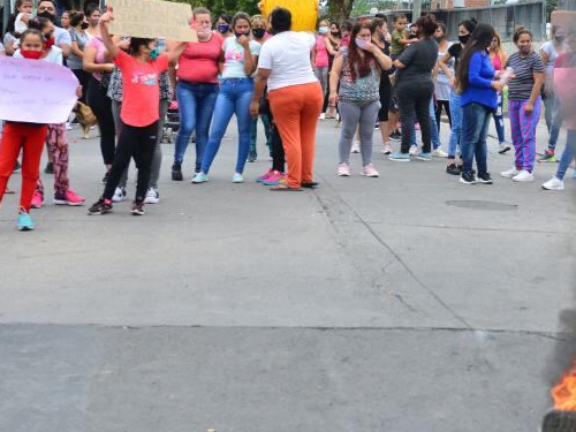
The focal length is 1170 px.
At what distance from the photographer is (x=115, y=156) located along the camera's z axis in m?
9.89

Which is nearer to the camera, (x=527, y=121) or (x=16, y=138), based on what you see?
(x=16, y=138)

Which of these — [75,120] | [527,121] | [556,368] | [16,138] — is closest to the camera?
[556,368]

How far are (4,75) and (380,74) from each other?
9.29 m

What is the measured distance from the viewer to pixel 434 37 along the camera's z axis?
1491cm

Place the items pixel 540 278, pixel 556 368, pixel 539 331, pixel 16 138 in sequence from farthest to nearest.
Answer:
pixel 16 138, pixel 540 278, pixel 539 331, pixel 556 368

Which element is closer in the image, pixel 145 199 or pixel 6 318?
pixel 6 318

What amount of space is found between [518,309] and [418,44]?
26.3 ft

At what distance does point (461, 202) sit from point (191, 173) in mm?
3264

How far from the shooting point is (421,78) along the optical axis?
48.6 ft

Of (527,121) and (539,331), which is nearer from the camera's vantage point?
(539,331)

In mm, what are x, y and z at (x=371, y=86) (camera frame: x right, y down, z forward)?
(925, -1433, 12907)

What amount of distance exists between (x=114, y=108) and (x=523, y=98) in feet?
16.8

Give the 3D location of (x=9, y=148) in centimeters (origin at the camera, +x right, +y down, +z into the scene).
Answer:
(-213, -53, 924)

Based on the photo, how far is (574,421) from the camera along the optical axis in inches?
151

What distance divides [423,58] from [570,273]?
7172 mm

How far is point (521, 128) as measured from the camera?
13433 mm

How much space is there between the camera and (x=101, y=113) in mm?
11247

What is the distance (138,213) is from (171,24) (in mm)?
1608

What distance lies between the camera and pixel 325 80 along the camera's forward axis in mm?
19702

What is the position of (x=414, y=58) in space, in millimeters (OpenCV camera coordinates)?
(1583, -1987, 14576)

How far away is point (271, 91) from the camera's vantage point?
11.4 m

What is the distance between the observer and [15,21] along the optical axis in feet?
53.8
